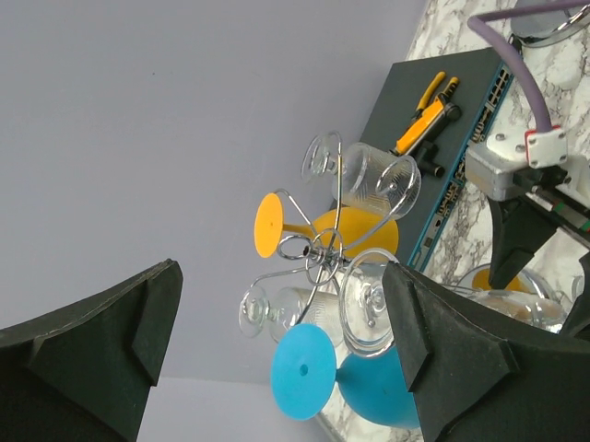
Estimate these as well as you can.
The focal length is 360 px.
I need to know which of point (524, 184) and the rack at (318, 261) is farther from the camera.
rack at (318, 261)
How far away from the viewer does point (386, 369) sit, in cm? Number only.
32.6
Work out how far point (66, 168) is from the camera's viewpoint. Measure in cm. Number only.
61.1
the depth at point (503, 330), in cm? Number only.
7.8
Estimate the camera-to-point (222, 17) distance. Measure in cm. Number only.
66.8
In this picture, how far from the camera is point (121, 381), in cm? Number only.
10.2
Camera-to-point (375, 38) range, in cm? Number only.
82.1
